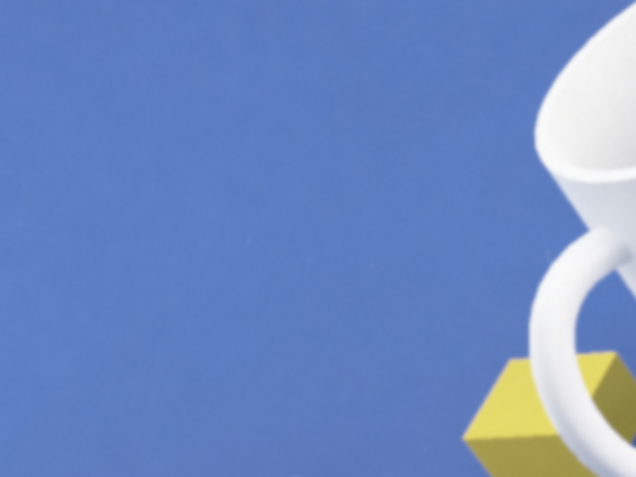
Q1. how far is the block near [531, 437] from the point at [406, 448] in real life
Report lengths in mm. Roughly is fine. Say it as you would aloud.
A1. Seventy-five millimetres

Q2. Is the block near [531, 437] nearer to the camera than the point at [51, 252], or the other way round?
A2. The block near [531, 437]

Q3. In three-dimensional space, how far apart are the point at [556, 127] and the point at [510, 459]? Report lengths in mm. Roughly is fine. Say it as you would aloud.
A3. One hundred sixteen millimetres

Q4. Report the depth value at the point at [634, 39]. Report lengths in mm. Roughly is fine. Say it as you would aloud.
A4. Five hundred ninety-five millimetres

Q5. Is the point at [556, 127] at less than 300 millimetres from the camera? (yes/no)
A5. No

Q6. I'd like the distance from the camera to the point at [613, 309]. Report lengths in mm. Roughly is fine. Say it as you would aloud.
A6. Seven hundred five millimetres

